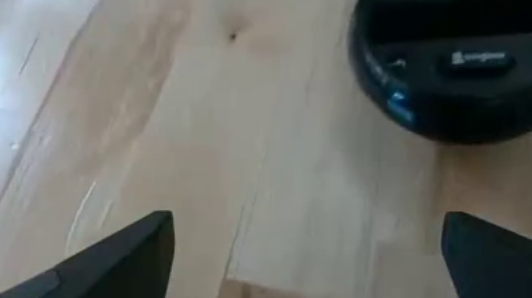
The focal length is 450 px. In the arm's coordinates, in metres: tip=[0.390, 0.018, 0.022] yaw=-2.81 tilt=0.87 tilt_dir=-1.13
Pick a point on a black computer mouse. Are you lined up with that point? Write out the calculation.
Black computer mouse: at (474, 29)
Where the gripper would land if lowered vertically: (312, 263)
Error right in the image ≈ 0.050 m
Error up in the image ≈ 0.055 m
Image right, in the arm's axes = (cos(yaw), sin(yaw)) = (cos(-2.81), sin(-2.81)) = (-0.946, -0.326)
Image up, in the arm's axes = (-sin(yaw), cos(yaw)) = (0.326, -0.946)
Move = error right · image right + error up · image up = 0.050 · (-0.946, -0.326) + 0.055 · (0.326, -0.946) = (-0.029, -0.068) m
Goal = tip + move = (0.390, 0.018) + (-0.029, -0.068) = (0.361, -0.050) m
Length of the move = √((-0.029)² + (-0.068)²) = 0.074 m
Lined up (within 0.02 m)? 0.074 ≥ 0.02, so no
